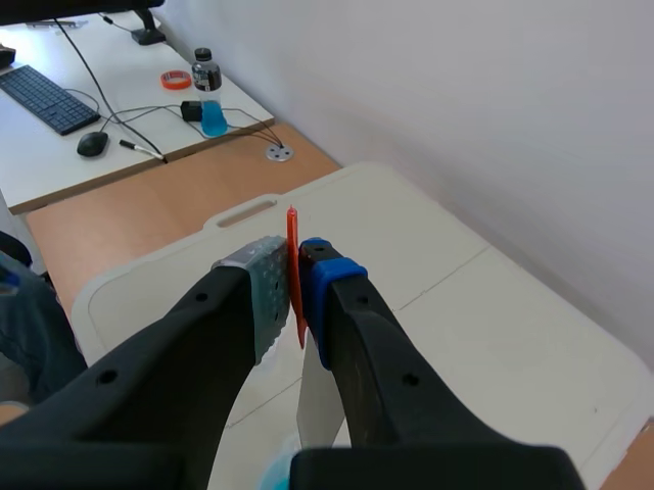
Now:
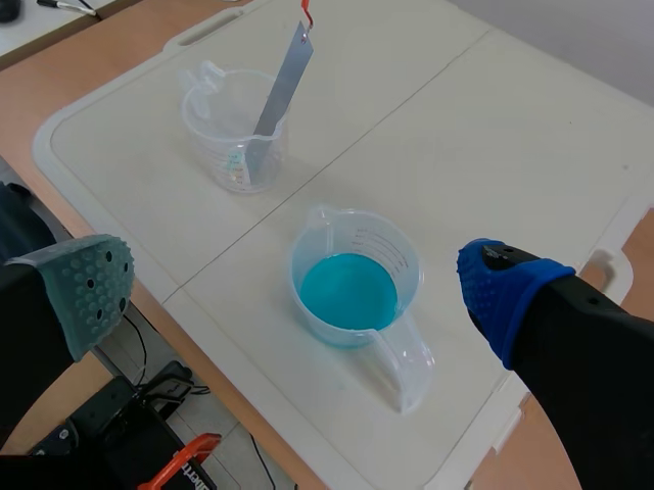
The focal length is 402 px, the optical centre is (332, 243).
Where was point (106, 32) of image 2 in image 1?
[167, 174]
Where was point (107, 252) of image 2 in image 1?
on the gripper
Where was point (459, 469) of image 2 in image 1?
out of view
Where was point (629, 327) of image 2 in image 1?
on the gripper
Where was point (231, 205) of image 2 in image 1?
hidden
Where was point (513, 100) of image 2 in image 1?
[500, 321]
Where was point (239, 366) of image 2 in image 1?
out of view
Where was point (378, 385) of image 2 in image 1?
out of view
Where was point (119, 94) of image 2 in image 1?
[157, 266]
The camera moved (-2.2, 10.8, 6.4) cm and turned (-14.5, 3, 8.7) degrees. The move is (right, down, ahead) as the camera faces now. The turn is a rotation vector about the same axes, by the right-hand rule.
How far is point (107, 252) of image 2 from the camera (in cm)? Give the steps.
Same point in image 1: it moves with the camera, so can't triangulate
Depth ≈ 10.1 cm
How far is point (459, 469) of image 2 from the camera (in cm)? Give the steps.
Same point in image 1: out of view, so can't triangulate
Depth ≈ 29.8 cm
